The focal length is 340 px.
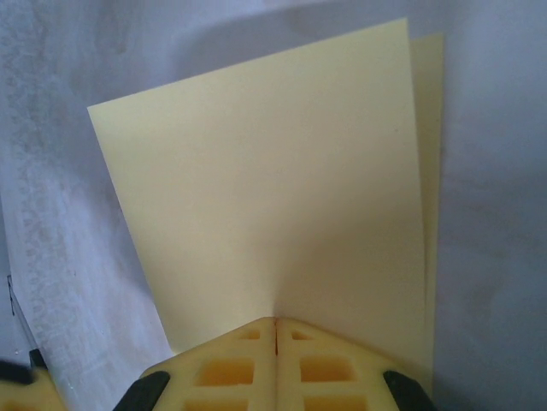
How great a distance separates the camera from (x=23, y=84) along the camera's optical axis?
0.978 ft

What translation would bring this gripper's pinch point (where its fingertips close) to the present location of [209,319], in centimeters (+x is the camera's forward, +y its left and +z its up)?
(2.1, 2.2, -0.2)

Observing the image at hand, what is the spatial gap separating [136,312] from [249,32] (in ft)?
0.485

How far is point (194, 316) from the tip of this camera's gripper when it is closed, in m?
0.041

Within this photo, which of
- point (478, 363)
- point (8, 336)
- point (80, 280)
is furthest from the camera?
point (8, 336)

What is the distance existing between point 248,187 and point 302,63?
1.27 inches

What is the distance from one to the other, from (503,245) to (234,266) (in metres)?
0.066

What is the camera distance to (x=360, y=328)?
0.241 feet

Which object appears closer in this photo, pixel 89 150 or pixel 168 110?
pixel 168 110

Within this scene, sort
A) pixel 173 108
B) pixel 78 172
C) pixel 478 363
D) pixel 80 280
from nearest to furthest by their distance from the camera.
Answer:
pixel 478 363
pixel 173 108
pixel 78 172
pixel 80 280

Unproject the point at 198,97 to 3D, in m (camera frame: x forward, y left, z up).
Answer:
(0.089, 0.020, 0.030)

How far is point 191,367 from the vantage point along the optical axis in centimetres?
6.6

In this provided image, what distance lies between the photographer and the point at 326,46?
6.3cm

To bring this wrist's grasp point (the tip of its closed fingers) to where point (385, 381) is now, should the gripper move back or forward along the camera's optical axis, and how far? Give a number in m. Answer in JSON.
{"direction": "back", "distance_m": 0.033}

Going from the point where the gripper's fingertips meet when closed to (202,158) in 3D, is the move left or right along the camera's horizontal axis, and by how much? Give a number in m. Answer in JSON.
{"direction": "left", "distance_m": 0.020}

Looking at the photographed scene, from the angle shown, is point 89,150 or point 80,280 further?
point 80,280

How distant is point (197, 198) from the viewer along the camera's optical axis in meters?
0.100

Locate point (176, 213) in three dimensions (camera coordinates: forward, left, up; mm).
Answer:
(111, 32, -1)

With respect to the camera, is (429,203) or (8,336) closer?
(429,203)

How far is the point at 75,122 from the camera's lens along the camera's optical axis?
0.205m

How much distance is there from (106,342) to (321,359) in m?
0.204

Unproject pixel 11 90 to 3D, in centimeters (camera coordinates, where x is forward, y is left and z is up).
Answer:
(34.1, 26.9, 12.2)

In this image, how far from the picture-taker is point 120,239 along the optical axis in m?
0.178

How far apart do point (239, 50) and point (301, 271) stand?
0.062 m

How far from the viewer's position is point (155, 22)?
0.404ft

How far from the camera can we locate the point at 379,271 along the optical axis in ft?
0.221

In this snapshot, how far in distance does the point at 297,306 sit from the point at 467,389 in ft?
0.128
